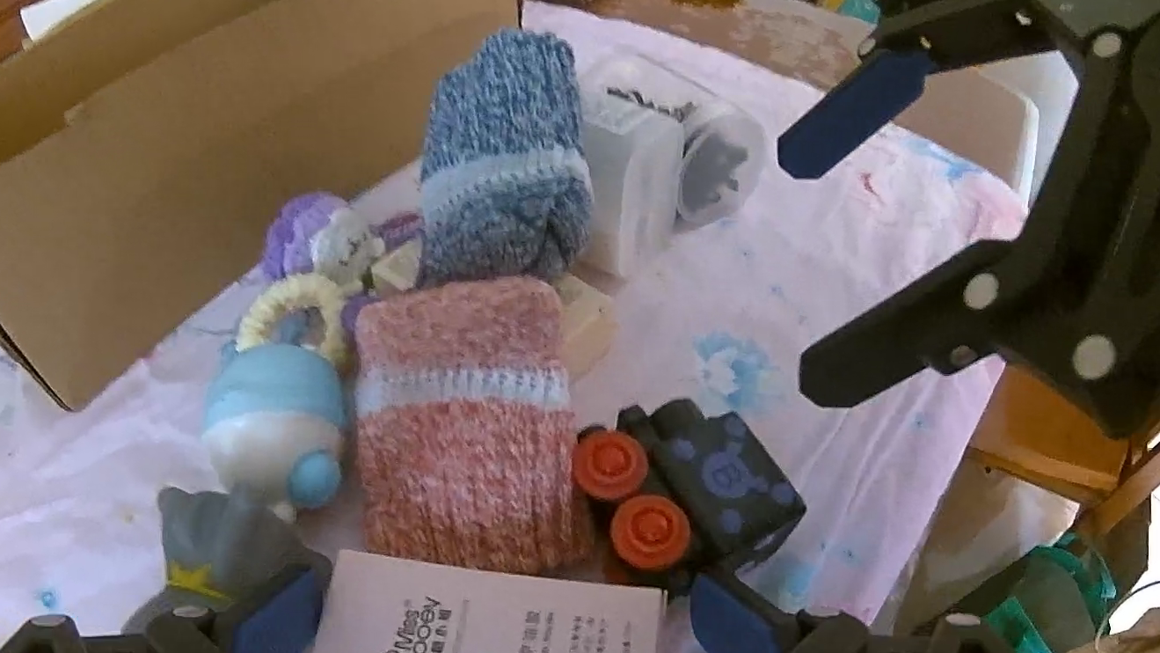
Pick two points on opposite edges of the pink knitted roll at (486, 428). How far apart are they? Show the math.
Physical span ≈ 6.1 cm
Endpoints: (357, 443), (575, 419)
Span in the image = √((575 − 357)² + (443 − 419)²) = 219 px
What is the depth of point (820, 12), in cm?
44.2
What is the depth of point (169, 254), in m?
0.23
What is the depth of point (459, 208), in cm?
18.4
